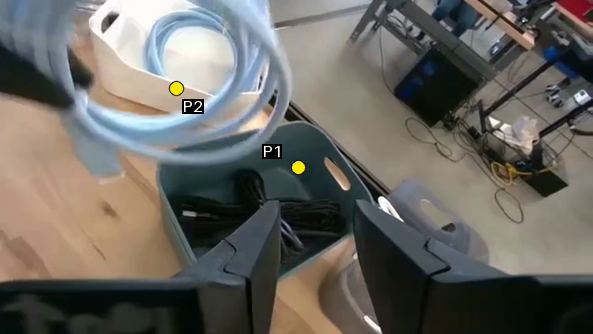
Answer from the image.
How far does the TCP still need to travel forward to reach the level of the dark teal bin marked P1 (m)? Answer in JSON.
{"result_m": 0.287}
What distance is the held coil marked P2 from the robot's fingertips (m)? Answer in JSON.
{"result_m": 0.297}
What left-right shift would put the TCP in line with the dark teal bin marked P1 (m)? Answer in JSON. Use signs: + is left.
{"left_m": 0.007}
